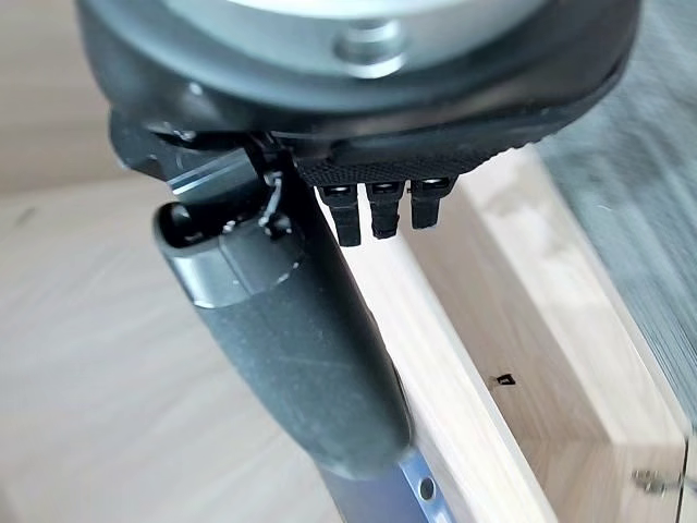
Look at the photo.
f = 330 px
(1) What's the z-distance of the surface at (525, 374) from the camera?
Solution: approx. 59.7 cm
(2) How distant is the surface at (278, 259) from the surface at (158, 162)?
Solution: approx. 2.9 cm
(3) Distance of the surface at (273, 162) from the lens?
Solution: approx. 6.7 cm
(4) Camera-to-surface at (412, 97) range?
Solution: approx. 4.7 cm
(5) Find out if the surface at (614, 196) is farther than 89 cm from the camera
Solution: no
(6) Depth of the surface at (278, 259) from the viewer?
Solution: approx. 7.1 cm
